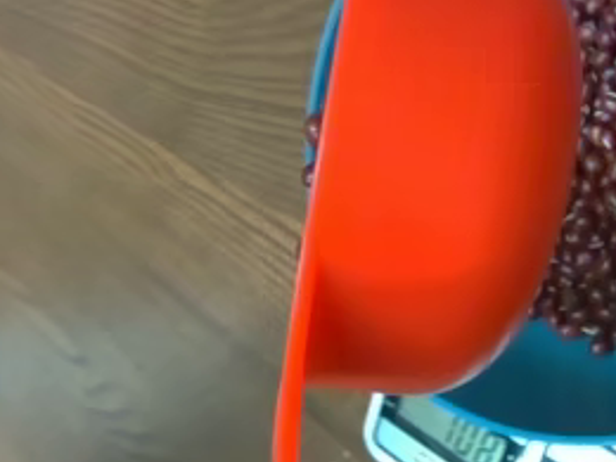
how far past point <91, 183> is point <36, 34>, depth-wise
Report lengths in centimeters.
Around 8.3 cm.
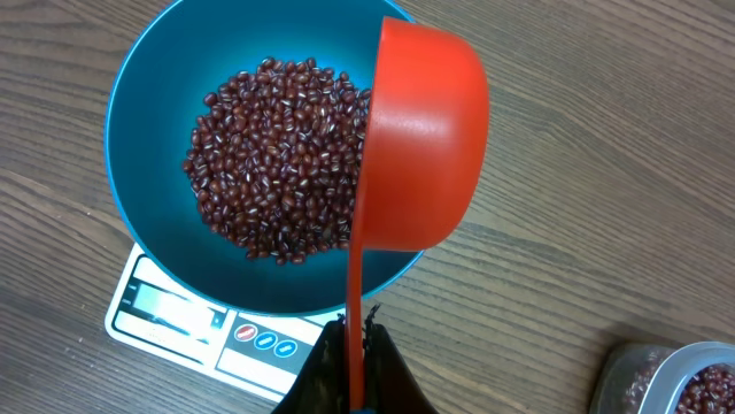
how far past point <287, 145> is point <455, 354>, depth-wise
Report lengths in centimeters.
Around 6.2 cm.
